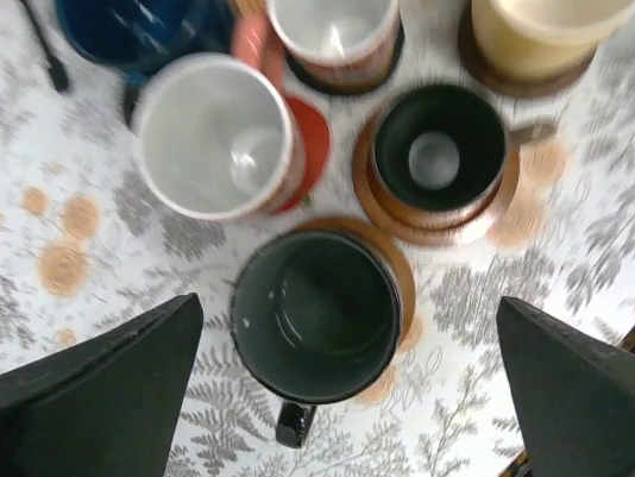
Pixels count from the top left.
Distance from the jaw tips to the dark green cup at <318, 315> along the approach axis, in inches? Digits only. 3.9
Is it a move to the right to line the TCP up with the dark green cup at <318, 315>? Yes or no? No
